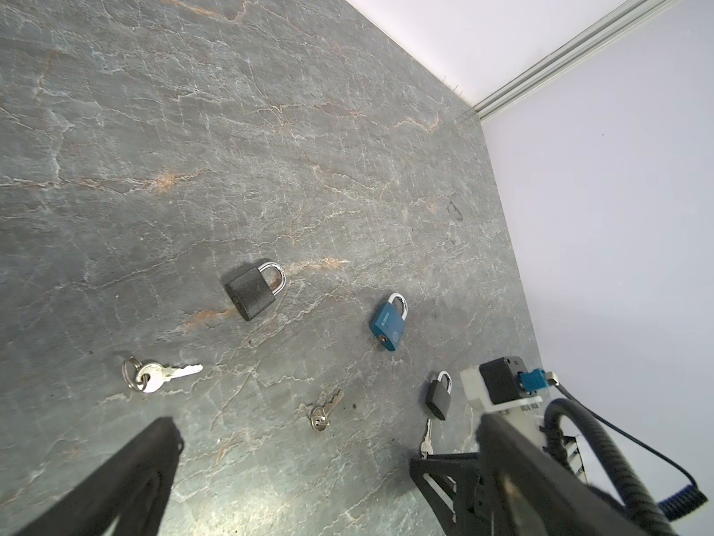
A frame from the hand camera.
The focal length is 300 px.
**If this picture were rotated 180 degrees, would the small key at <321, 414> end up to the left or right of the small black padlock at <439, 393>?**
right

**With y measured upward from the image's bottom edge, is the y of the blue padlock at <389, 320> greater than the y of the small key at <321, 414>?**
yes

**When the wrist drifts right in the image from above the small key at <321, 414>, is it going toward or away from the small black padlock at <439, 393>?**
toward

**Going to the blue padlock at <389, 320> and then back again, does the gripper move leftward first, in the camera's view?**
no

